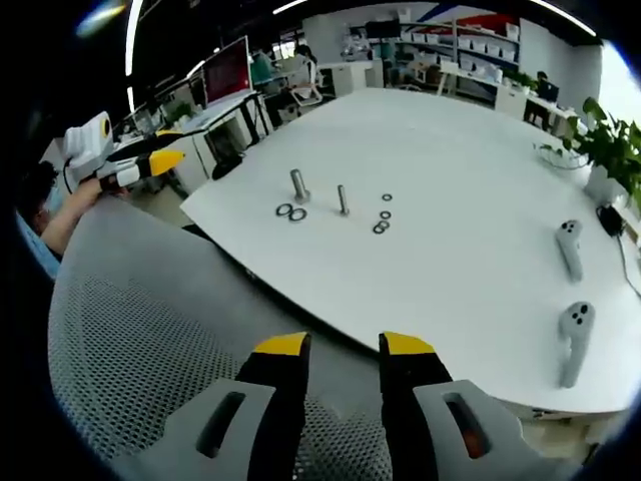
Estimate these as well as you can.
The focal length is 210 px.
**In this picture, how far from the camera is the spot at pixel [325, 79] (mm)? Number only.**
2997

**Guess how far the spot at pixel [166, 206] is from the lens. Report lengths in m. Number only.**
2.30

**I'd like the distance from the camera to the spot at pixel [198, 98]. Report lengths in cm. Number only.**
338

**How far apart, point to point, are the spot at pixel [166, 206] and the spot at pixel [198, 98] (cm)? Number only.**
318

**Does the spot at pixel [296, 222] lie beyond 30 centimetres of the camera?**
yes

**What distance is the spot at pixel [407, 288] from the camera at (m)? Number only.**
0.26

